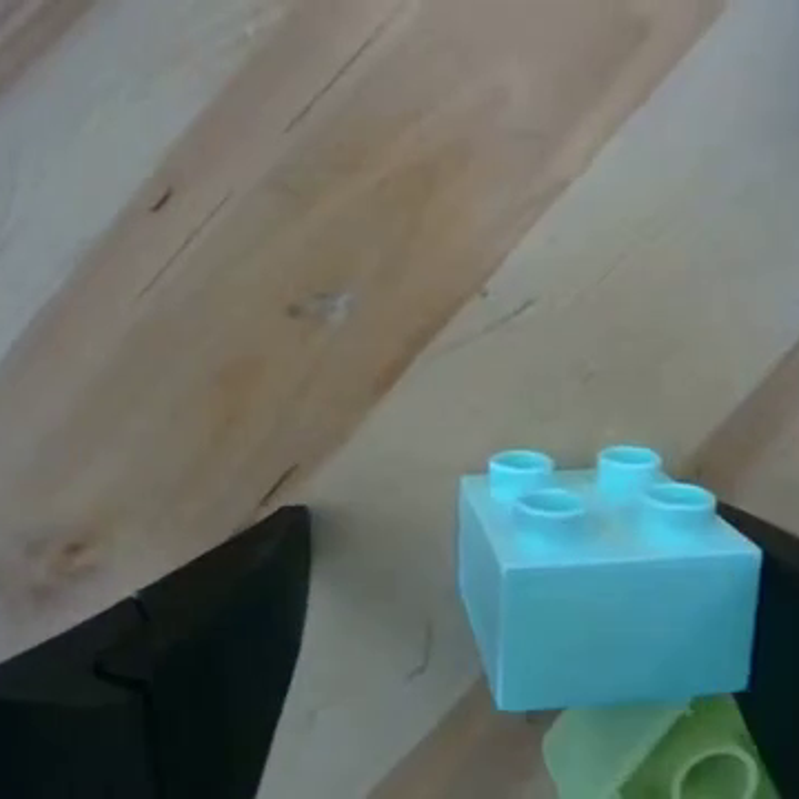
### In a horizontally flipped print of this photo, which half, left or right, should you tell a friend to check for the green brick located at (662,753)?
Left

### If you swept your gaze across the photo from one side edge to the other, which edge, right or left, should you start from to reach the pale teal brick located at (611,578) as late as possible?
Left

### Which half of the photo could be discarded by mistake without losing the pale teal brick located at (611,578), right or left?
Left

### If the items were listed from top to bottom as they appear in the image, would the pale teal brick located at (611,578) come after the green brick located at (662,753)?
No

